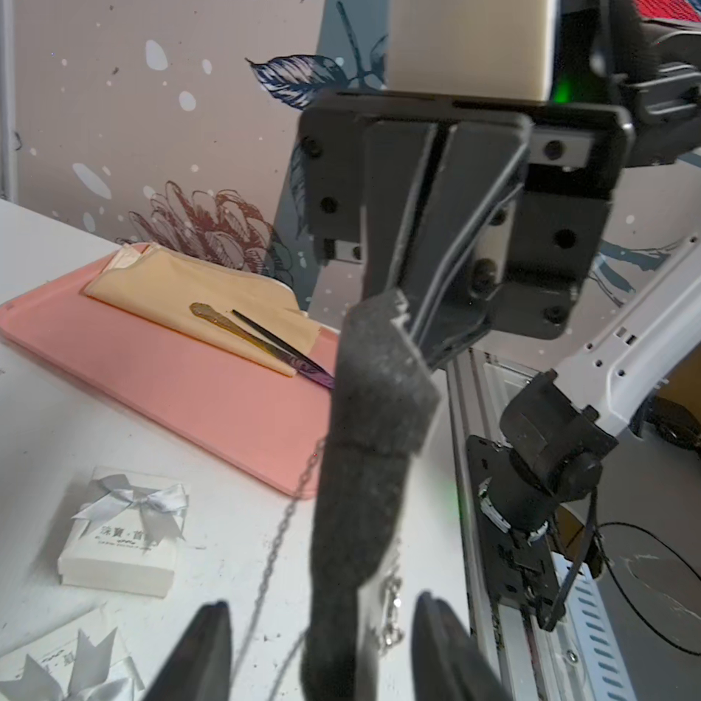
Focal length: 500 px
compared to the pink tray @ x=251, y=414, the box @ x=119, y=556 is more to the left in this shot.
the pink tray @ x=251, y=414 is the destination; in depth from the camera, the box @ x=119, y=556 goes farther
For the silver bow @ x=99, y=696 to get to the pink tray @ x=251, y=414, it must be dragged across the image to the right.
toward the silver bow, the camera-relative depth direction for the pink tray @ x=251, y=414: closer
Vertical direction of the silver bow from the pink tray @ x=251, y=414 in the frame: down
